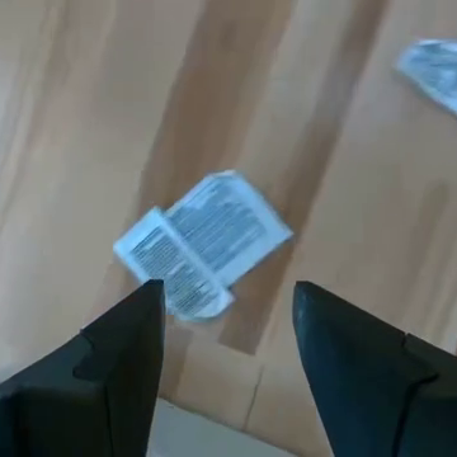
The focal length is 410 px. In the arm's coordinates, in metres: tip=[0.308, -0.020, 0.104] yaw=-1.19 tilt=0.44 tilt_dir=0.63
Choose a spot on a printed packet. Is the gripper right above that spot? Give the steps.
Printed packet: at (205, 244)
Spot straight below the gripper: (241, 284)
Error right in the image ≈ -0.018 m
Error up in the image ≈ 0.021 m
Image right, in the arm's axes = (cos(yaw), sin(yaw)) = (cos(-1.19), sin(-1.19)) = (0.372, -0.928)
Image up, in the arm's axes = (-sin(yaw), cos(yaw)) = (0.928, 0.372)
Move = error right · image right + error up · image up = -0.018 · (0.372, -0.928) + 0.021 · (0.928, 0.372) = (0.013, 0.025) m
New position = tip + move = (0.308, -0.020) + (0.013, 0.025) = (0.321, 0.005) m
Length of the move = √(0.013² + 0.025²) = 0.028 m
Lined up (within 0.02 m)? 0.028 ≥ 0.02, so no
